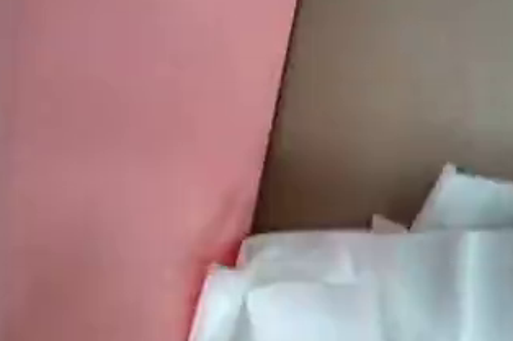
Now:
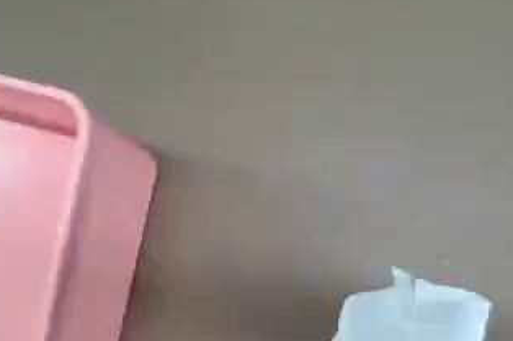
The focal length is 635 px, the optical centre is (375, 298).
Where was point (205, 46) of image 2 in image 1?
out of view
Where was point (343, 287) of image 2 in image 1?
out of view
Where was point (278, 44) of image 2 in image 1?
out of view
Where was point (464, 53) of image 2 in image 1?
out of view
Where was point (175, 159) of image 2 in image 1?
out of view
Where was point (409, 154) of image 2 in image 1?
out of view
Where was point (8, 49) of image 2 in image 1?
out of view
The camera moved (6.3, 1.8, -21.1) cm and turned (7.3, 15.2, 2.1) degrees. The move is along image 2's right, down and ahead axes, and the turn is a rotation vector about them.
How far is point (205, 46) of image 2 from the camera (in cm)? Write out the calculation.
Match in image 1: out of view, so can't triangulate
Estimated depth ≈ 35.6 cm
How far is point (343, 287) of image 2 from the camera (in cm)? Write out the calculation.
Match in image 1: out of view, so can't triangulate
Estimated depth ≈ 36.2 cm
